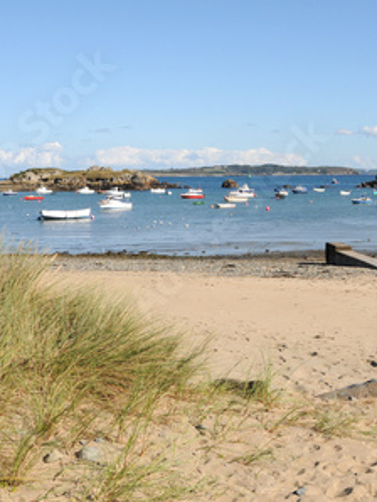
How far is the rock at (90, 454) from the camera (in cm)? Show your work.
Edges: (76, 454), (101, 454)
Actual span ≈ 17.7 cm
Span in the image = 101 − 76 = 25 px
Focal length ≈ 610 px
Depth = focal length × actual span ÷ span in the image = 610 × 17.7 ÷ 25 = 431.9 cm
